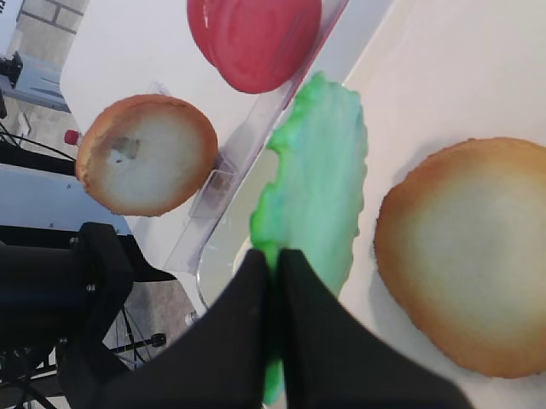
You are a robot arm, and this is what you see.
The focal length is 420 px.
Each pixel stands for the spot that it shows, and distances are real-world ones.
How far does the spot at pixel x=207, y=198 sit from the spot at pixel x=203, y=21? 13.5 centimeters.
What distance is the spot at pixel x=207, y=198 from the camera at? 32.3 centimeters.
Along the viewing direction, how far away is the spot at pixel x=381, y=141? 23.8 centimeters.
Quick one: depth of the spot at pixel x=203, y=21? 23.4 centimeters.
